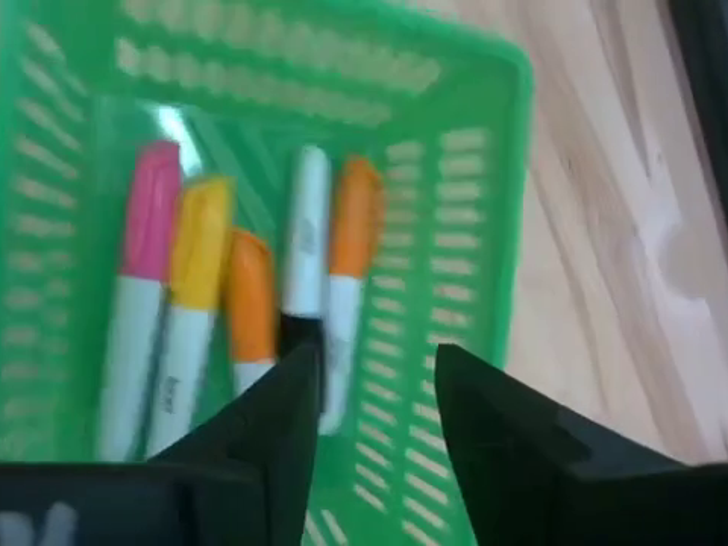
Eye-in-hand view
Distance the end effector must still advance to draw level with the green slotted plastic bin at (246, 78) in centimetres? No need to be exact. Reply in plain English.
The green slotted plastic bin is 4 centimeters ahead.

Verify: TCP axis passes within 3 centimeters of the green slotted plastic bin. Write 1 for yes and 0 for no.
0

